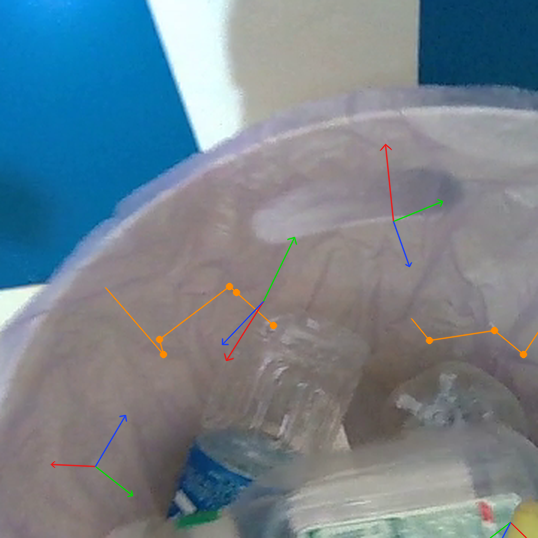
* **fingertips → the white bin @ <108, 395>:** 155 mm
